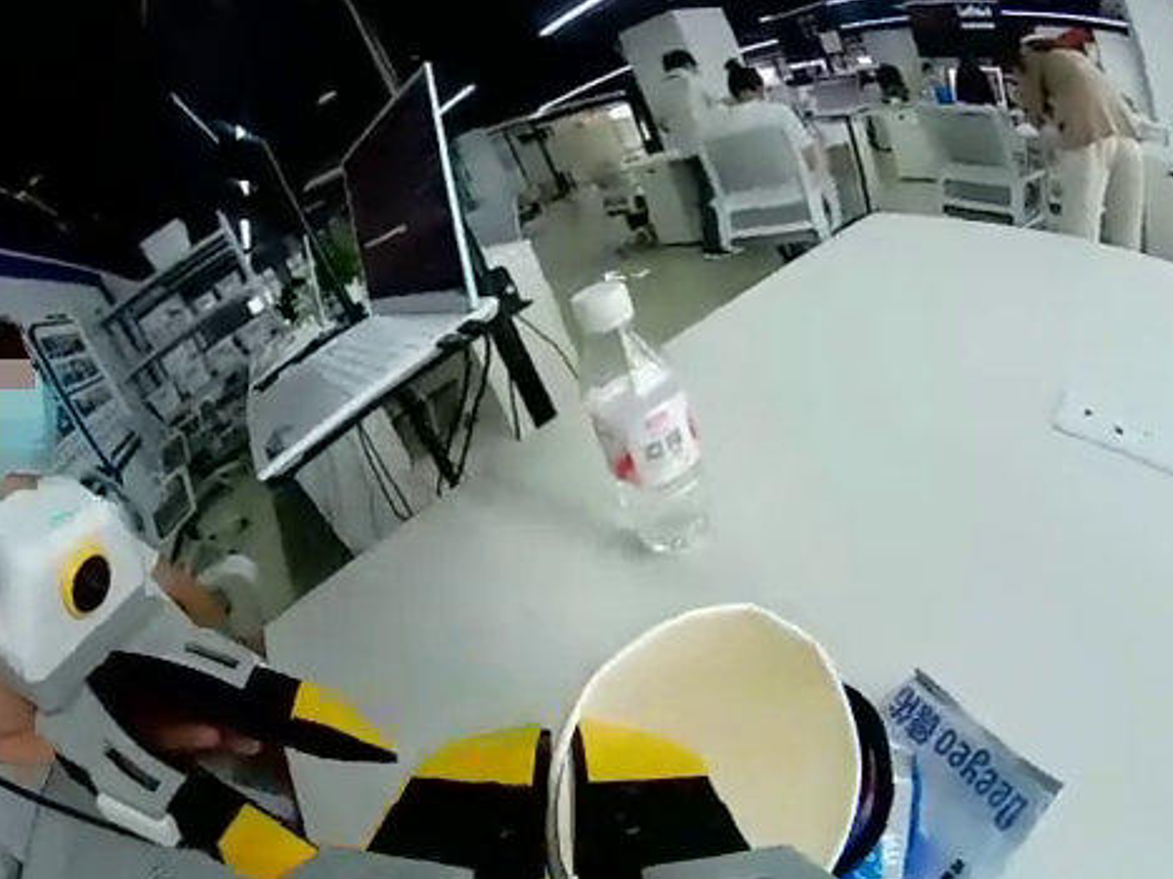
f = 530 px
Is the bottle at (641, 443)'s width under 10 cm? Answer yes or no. yes
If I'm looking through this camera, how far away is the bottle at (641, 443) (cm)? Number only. 29.0
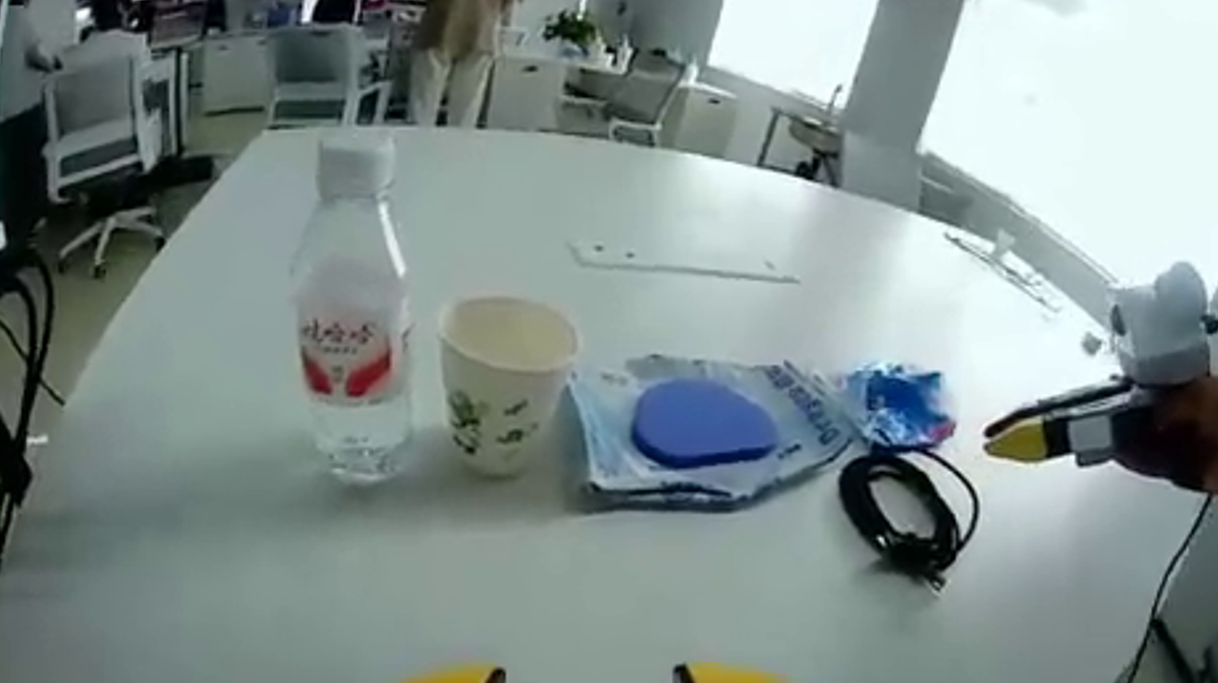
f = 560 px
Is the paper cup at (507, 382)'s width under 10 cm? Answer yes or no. yes
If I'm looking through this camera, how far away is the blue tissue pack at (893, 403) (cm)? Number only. 44.1
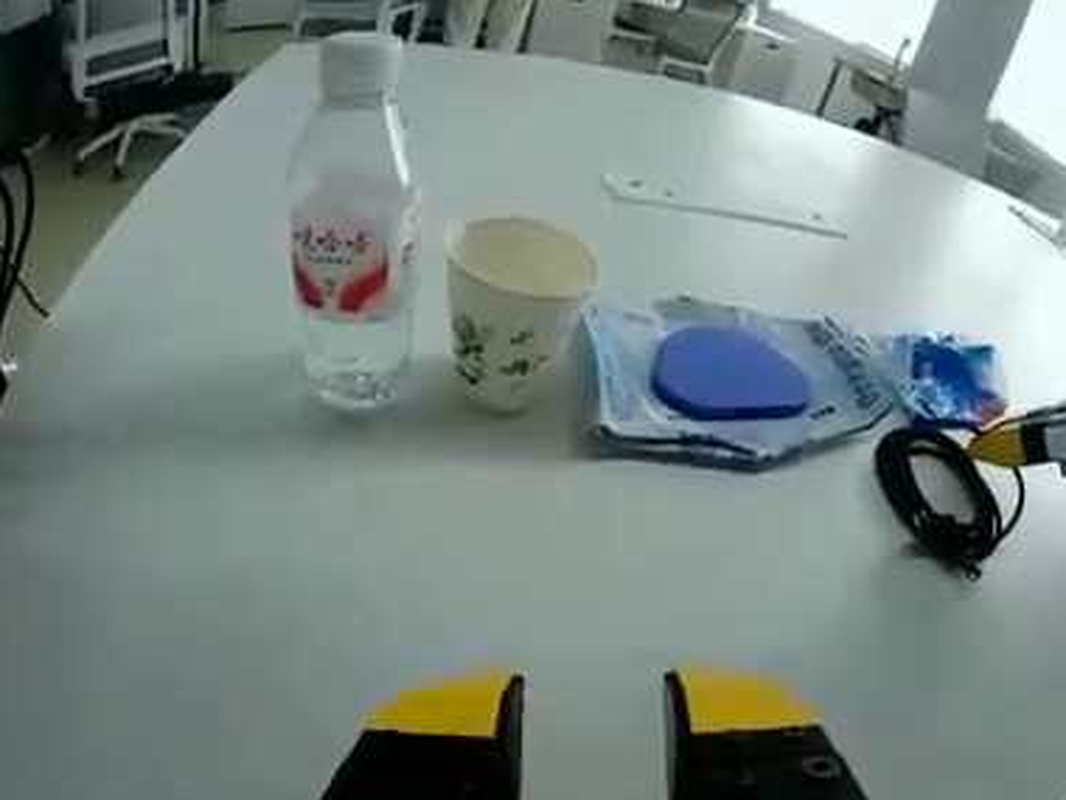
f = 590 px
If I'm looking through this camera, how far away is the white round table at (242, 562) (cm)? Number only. 20.9
